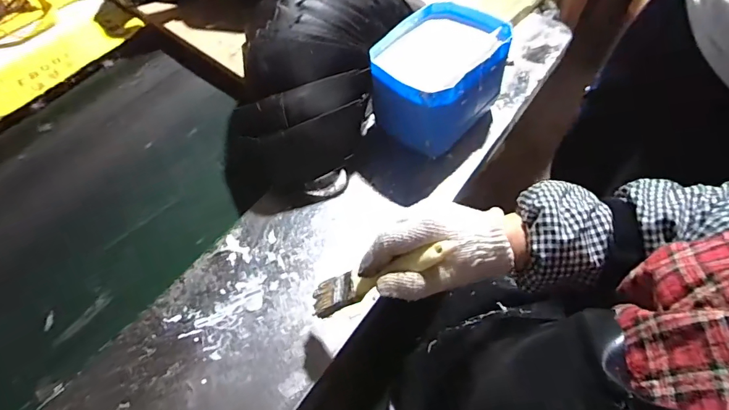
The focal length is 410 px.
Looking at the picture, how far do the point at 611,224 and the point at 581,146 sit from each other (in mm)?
615

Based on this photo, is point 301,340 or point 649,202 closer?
point 649,202

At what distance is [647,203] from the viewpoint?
343 millimetres

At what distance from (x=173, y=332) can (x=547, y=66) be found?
0.710 m

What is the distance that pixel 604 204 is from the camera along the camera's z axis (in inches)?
13.96

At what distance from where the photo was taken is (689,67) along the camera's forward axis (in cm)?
60.3

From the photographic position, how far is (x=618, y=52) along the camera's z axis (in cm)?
72.8

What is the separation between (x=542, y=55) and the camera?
747mm

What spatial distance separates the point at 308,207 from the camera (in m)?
0.560

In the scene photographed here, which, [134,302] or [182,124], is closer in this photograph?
[134,302]

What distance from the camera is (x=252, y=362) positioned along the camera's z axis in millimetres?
441

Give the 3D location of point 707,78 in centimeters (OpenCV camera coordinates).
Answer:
(49.2, -18.2, 58.5)

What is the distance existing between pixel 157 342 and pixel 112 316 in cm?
9.4

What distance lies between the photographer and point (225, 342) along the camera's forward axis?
0.457m

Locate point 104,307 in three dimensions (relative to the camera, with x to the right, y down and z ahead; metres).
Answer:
(-0.325, 0.128, 0.510)

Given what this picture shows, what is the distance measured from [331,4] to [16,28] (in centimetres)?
64.5

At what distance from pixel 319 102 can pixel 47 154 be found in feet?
1.533

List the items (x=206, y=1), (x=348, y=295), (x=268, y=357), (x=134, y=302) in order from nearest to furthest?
(x=348, y=295)
(x=268, y=357)
(x=134, y=302)
(x=206, y=1)

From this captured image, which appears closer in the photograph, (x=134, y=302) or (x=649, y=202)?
(x=649, y=202)

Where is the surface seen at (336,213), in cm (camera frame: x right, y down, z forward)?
(-3.8, 1.1, 54.7)

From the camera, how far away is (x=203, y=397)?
1.390ft

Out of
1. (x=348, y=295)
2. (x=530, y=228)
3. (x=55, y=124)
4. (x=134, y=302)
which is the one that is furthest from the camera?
(x=55, y=124)

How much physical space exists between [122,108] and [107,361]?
1.450 feet
